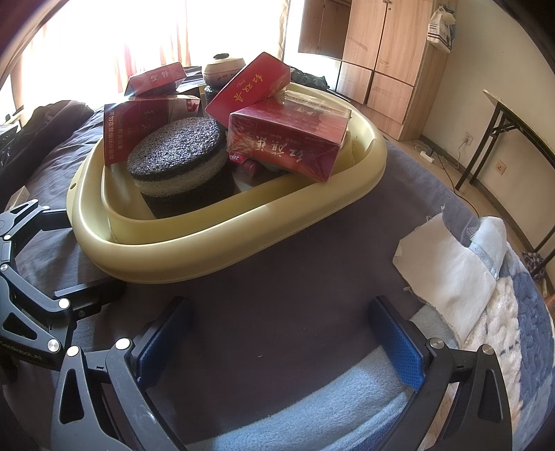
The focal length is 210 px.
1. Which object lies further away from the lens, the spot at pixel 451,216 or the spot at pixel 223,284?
The spot at pixel 451,216.
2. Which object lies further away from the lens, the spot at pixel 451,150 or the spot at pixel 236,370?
The spot at pixel 451,150.
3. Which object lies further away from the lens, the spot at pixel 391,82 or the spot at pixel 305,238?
The spot at pixel 391,82.
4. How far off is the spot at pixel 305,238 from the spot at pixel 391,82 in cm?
153.5 cm.
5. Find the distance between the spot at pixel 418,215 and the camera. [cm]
14.8 cm.
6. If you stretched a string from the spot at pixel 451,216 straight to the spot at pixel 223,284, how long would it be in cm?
20.1 cm.
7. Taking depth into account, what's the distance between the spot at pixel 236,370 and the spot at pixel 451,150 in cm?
186.0 cm.
